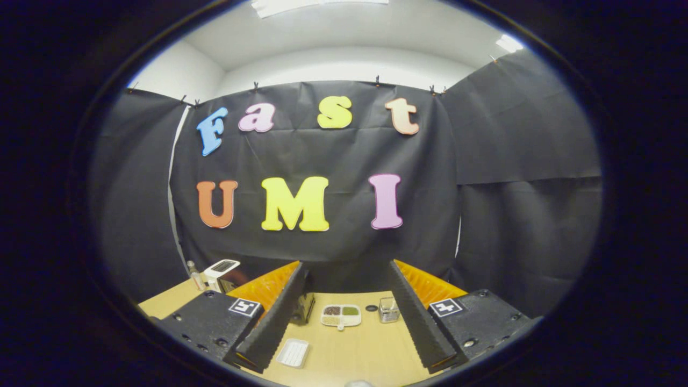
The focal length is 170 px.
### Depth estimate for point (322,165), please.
Approximately 0.868 m.

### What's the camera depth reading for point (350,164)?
About 0.868 m.

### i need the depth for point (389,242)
Approximately 0.827 m.

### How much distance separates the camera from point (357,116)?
It's 0.881 m away.

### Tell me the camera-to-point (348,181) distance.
Approximately 0.862 m.

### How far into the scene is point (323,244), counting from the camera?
Depth: 0.818 m.

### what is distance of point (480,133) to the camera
Looks like 0.628 m.

